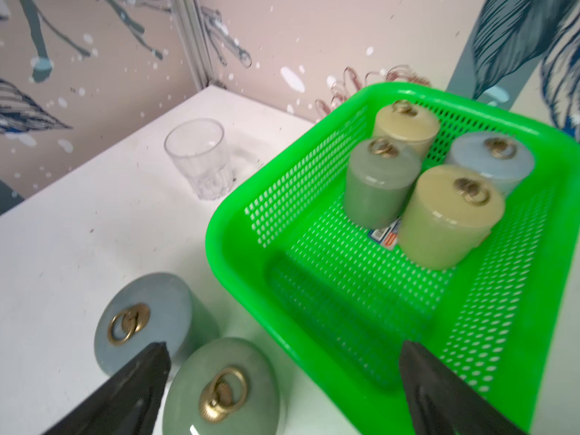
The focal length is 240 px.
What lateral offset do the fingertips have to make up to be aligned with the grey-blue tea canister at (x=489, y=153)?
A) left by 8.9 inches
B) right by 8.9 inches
B)
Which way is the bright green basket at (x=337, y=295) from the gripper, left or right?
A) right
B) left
A)
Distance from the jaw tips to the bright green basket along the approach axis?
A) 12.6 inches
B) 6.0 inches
B)
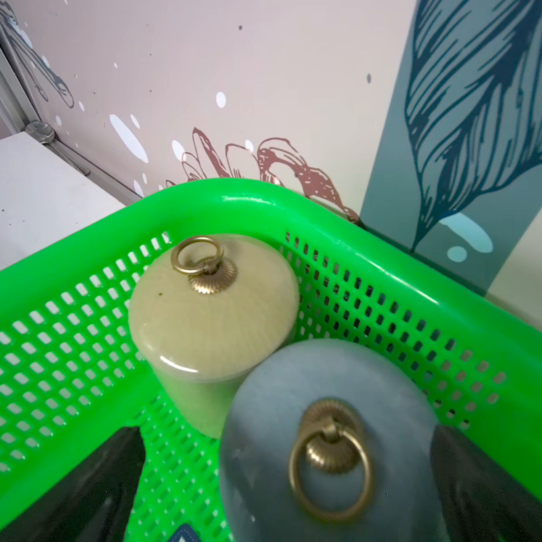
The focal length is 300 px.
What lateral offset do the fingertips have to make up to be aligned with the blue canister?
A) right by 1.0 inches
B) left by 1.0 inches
A)
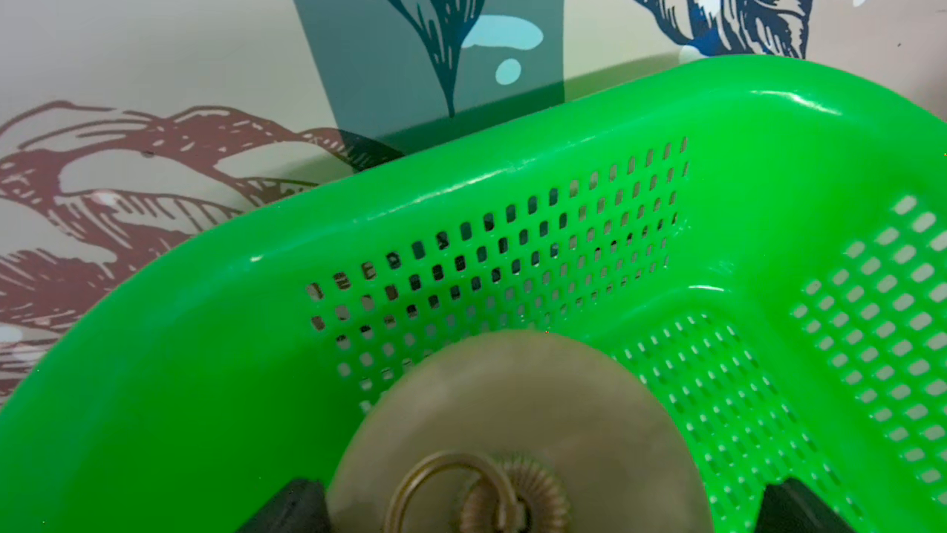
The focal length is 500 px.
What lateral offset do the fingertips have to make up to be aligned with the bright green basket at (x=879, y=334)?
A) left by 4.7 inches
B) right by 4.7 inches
B)
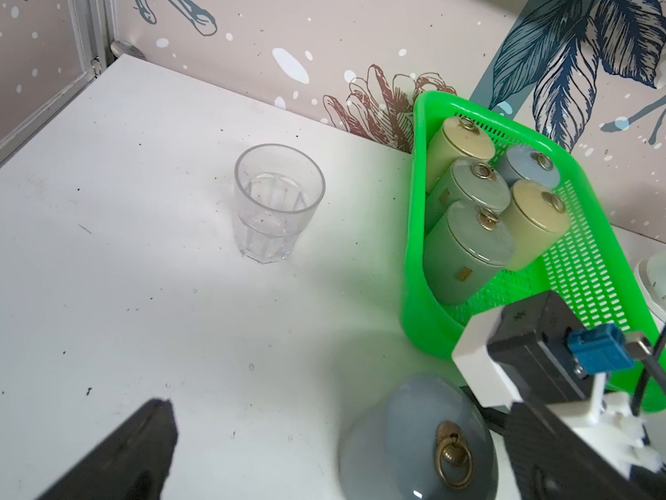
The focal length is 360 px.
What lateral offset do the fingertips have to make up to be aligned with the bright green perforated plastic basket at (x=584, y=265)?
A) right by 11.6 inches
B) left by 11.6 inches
A)
